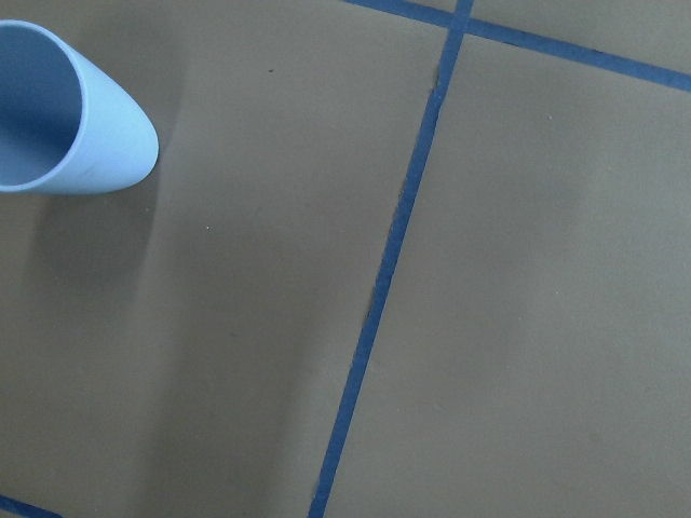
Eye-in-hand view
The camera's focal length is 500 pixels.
How far does the camera sit from point [187, 23]? 32.8 cm.
What depth does the camera see point [235, 90] at? 32.8 cm.
How far away does point [112, 214] sit from the point where this was shot? 33.5 cm.
